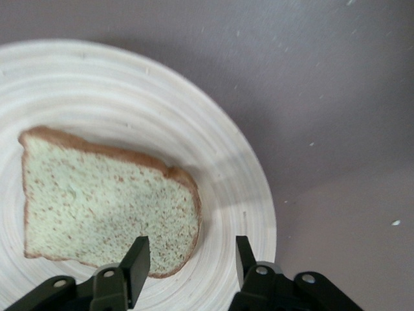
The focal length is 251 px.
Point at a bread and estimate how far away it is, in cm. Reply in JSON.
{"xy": [104, 201], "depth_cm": 19.3}
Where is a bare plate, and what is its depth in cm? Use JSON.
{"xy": [226, 163], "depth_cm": 17.9}
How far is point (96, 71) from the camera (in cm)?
16.5
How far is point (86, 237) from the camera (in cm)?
20.4
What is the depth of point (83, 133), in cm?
19.6
